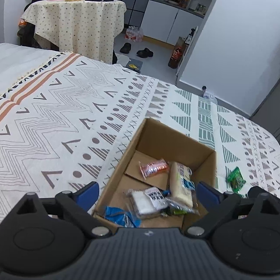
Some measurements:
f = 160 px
<question>please estimate depth for the cardboard box at (117, 171)</question>
<answer>0.223 m</answer>
<question>What depth does the camera see the white label at (148, 199) at?</question>
<answer>0.261 m</answer>
<question>please estimate depth for the surface at (122, 138)</question>
<answer>0.386 m</answer>
<question>The blue wrapper at (121, 216) closer than the patterned bedspread at (41, 120)?</question>
<answer>yes</answer>
<question>How much depth separates the long pale yellow packet at (181, 184) from the pink wrapped snack at (154, 168)?</question>
<answer>0.049 m</answer>
<question>From this vantage point, how far off is the surface at (188, 124)?</question>
<answer>0.491 m</answer>
<question>What is the true 3D distance from the pink wrapped snack at (154, 168) to the white label at (148, 199)?</question>
<answer>0.074 m</answer>
<question>Depth-wise, which is further back, the surface at (74, 39) or the surface at (204, 121)?</question>
<answer>the surface at (74, 39)</answer>
